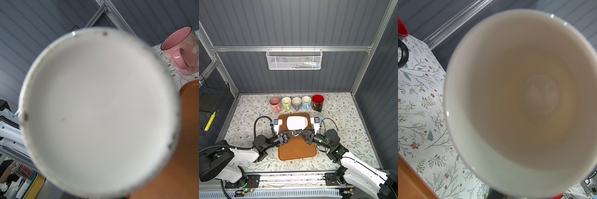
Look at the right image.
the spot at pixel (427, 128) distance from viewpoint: 37 centimetres
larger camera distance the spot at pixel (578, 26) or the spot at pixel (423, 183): The spot at pixel (578, 26)
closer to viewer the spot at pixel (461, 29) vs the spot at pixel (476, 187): The spot at pixel (476, 187)
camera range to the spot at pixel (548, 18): 4 centimetres
